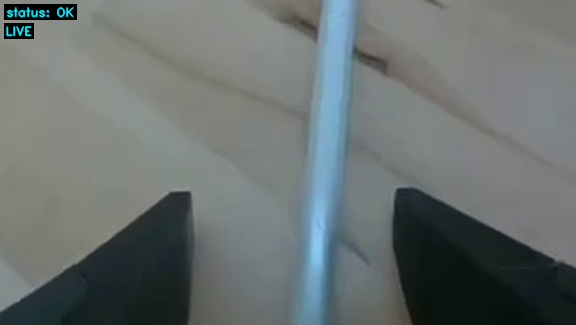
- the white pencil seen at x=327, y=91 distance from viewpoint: 12 cm.
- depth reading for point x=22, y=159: 12 cm.
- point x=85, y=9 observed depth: 13 cm.
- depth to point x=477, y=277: 8 cm.
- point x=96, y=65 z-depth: 13 cm.
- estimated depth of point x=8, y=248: 11 cm.
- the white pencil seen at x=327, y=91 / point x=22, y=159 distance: 7 cm.
